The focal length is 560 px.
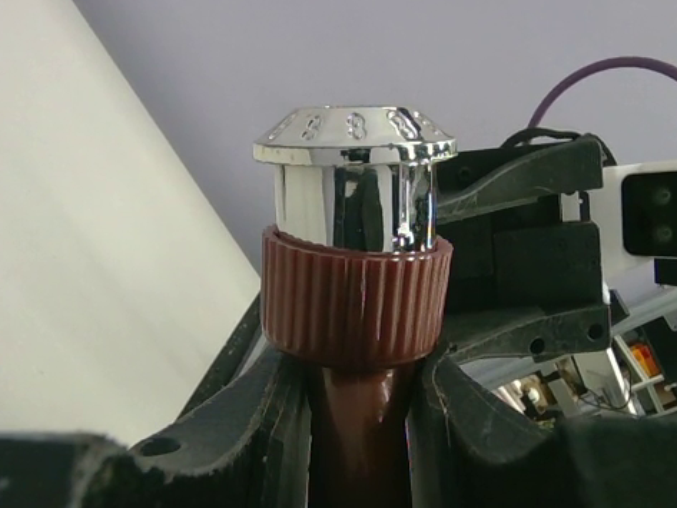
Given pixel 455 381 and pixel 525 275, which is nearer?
pixel 455 381

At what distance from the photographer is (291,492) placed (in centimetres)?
9.3

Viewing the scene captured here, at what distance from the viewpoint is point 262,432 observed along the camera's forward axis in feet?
0.25

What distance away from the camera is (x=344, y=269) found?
3.77 inches

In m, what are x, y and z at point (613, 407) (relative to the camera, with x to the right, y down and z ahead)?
(0.507, 0.283, 0.998)

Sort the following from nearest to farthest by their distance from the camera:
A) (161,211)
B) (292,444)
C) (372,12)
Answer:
(292,444) < (161,211) < (372,12)

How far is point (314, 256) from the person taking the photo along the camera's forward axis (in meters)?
0.10

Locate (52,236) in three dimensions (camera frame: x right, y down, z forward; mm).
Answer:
(-253, -15, 511)

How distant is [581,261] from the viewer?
10.25 inches

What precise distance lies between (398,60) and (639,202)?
0.56 meters

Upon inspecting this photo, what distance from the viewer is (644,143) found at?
0.75 m

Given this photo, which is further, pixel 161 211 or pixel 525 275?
pixel 161 211

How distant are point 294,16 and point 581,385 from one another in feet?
2.72

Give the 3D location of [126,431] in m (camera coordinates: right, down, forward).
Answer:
(-0.178, 0.150, 0.478)

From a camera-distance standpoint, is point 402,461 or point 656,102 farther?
point 656,102

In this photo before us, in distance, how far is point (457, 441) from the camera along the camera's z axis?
0.07m

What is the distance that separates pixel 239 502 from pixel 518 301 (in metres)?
0.23

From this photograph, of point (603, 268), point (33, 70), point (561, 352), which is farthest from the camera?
point (33, 70)

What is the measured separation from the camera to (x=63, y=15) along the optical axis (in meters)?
0.71

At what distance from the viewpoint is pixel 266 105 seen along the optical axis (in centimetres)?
81.1

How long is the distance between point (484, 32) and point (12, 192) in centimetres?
58.3

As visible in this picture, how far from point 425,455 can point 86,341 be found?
462mm

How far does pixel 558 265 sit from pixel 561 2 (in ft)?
1.93
